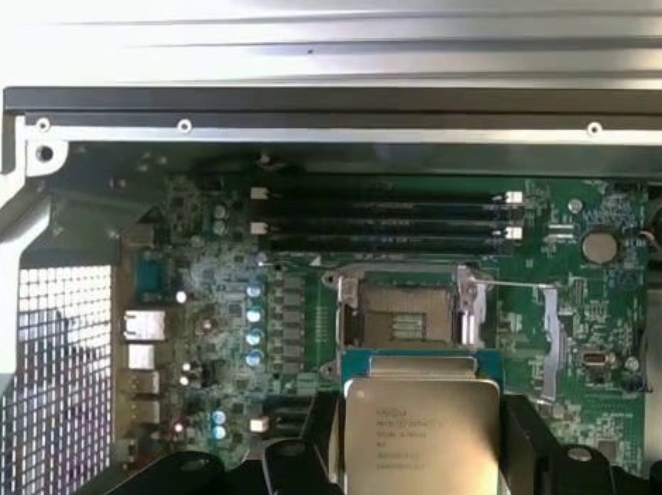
**Quick one: depth of the surface at x=603, y=310? No need to be exact.**
Looks like 32cm.

**Could you estimate how far the surface at x=150, y=332 is from the camera? No need to be exact.**
Approximately 32cm.

**I want to know how far the surface at x=583, y=319 is from the camera. No need to be exact.**
Maybe 32cm.

**How much distance separates the camera from the cpu seen at x=422, y=450? No need to be exact.**
The cpu seen at x=422, y=450 sits about 14cm away.

**distance from camera to the surface at x=239, y=253? No need to be exact.**
Around 35cm.

**Given 70cm, is the surface at x=144, y=395 nearer the camera than that?**
Yes.

**How far is it from the cpu seen at x=422, y=450 over to the surface at x=91, y=275? No need to be exact.**
approx 22cm

**The surface at x=91, y=275 or the surface at x=30, y=43: which one is farther away from the camera?**
I think the surface at x=30, y=43.

